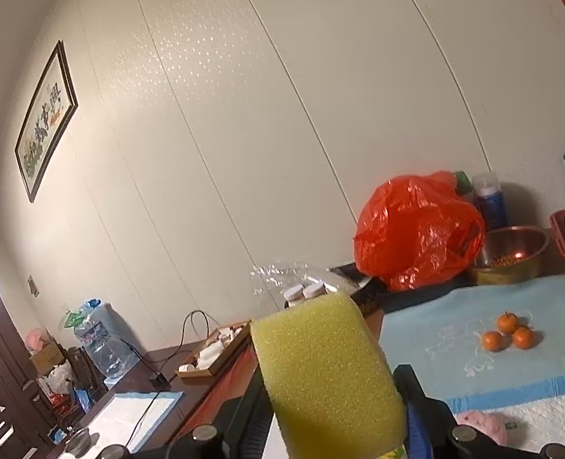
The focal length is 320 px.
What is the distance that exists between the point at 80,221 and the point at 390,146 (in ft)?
5.31

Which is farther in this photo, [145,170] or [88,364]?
[88,364]

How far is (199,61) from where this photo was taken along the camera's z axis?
939mm

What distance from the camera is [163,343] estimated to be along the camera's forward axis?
1.56m

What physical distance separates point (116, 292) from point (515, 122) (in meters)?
1.87

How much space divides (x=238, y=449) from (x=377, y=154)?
2.655 feet

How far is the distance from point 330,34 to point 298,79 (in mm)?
154

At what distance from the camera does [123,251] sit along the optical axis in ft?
4.72

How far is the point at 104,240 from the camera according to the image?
1498 millimetres

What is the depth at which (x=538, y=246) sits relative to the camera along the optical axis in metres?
0.49

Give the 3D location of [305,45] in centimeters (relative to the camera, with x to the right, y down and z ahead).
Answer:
(4.0, -50.6, 78.5)

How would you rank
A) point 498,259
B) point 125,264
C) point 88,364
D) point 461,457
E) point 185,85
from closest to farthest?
point 461,457 < point 498,259 < point 185,85 < point 125,264 < point 88,364

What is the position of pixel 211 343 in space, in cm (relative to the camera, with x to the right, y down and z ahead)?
(-26.4, 39.5, 109.3)

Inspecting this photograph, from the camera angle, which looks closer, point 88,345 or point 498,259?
point 498,259

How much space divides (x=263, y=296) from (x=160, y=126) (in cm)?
71.8

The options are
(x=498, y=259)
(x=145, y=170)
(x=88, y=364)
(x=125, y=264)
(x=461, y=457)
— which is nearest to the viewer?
(x=461, y=457)

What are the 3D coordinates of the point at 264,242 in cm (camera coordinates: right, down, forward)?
(-5.9, 4.1, 104.6)

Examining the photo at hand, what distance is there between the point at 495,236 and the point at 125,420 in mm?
1259

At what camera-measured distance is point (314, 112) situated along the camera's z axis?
83.6 cm

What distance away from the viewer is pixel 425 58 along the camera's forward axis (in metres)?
0.66

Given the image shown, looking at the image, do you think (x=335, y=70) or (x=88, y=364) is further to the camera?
(x=88, y=364)

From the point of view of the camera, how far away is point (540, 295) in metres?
0.42

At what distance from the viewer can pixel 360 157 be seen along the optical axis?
2.689ft
